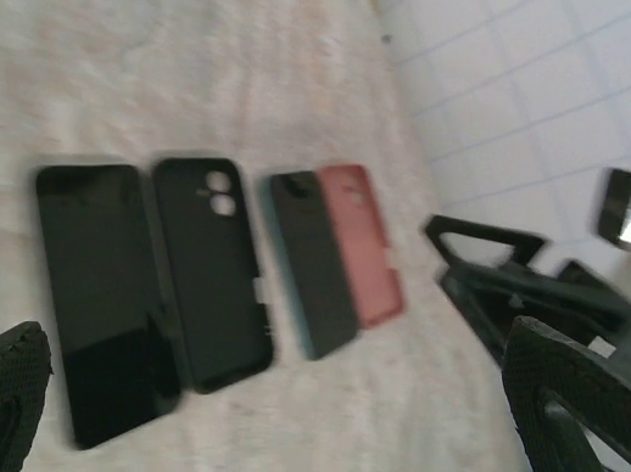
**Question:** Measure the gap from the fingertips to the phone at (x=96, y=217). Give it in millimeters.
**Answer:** 198 millimeters

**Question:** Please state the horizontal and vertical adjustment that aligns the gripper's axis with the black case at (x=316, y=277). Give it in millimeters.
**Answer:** right 34 millimeters, down 168 millimeters

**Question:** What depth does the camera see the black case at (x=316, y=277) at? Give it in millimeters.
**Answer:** 378 millimeters

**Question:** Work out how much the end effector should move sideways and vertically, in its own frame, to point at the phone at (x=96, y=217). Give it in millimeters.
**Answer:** left 99 millimeters, down 67 millimeters

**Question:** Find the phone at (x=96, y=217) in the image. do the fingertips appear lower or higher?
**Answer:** lower

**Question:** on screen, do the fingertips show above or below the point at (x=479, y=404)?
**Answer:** above

